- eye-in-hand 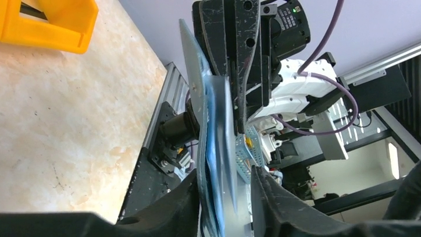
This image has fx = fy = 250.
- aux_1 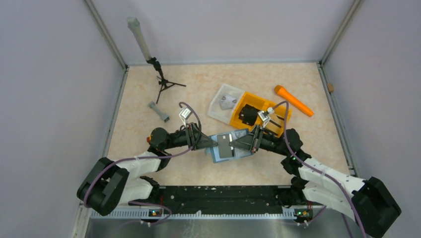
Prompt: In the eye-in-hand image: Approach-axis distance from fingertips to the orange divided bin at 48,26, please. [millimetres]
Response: I'd say 206 mm.

